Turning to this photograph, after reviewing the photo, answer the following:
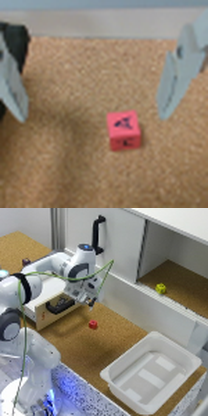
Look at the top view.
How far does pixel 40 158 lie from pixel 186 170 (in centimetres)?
17.9

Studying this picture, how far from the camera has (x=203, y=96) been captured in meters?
0.41

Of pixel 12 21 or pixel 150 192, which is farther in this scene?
pixel 12 21

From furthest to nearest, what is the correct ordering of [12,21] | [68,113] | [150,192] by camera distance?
[12,21], [68,113], [150,192]

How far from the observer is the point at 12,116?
0.41 m

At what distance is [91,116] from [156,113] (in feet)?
0.29

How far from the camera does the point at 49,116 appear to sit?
410mm

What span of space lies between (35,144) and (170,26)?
263 mm

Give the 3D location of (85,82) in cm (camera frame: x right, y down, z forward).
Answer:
(-2.7, -3.2, 44.0)

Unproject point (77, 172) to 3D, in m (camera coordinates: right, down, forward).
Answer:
(-0.032, 0.084, 0.359)

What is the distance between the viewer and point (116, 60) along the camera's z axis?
460 millimetres

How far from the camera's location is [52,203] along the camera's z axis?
338 millimetres

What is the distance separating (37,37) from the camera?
501 mm

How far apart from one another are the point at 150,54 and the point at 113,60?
5.7 centimetres

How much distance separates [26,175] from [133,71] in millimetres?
212

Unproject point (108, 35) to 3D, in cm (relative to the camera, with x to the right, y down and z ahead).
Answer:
(0.7, -11.3, 48.5)

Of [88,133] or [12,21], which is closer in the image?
[88,133]

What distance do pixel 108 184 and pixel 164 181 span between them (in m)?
0.07

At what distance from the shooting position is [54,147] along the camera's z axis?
0.38 m

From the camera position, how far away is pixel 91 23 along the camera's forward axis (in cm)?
47.1

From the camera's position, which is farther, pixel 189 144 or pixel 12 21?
pixel 12 21

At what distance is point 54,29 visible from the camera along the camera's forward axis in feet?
1.61

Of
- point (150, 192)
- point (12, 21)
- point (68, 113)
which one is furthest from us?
point (12, 21)
